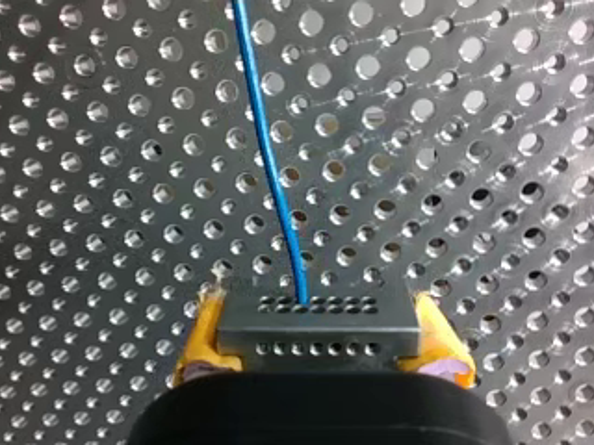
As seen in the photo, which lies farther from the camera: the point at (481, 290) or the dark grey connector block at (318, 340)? That's the point at (481, 290).
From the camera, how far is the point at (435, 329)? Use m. That's 0.118 meters.
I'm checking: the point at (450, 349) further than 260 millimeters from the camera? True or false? False
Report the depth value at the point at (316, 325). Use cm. It's roughly 11.2 centimeters from the lens.
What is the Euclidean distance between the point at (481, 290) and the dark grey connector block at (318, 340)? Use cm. 15.9 centimeters
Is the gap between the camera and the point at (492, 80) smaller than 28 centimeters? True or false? True
